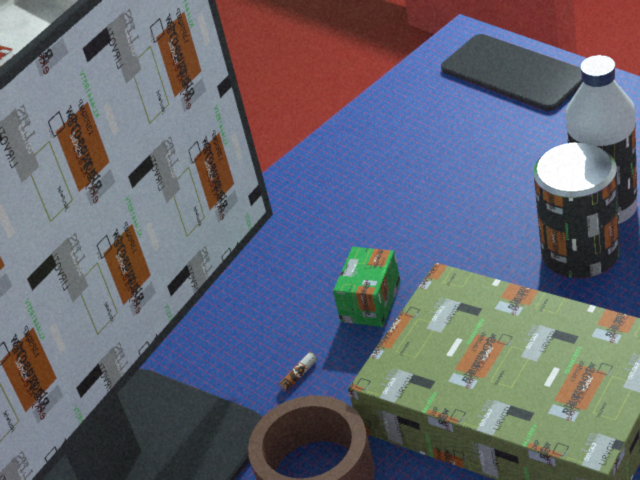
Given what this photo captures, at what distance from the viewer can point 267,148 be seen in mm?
2898

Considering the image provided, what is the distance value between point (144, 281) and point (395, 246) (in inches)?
12.54

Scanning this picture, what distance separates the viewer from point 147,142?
1.088 m

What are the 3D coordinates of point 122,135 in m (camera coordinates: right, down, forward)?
(-0.153, -0.081, 1.059)

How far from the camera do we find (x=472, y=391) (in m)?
1.127

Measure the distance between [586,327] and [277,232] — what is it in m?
0.376

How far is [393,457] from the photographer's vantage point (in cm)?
116.7

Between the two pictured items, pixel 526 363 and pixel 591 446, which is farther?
pixel 526 363

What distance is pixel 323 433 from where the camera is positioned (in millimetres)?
1185

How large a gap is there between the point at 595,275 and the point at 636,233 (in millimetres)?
72

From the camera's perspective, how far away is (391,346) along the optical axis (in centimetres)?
118.1

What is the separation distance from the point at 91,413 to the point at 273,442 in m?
0.158

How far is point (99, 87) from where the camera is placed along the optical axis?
40.27 inches

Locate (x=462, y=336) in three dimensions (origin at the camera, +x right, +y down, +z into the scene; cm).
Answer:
(12.3, 8.3, 117.4)

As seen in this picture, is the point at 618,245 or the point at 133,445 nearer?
the point at 133,445

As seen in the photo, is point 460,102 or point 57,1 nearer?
point 460,102

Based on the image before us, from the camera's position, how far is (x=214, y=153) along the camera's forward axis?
3.834 feet
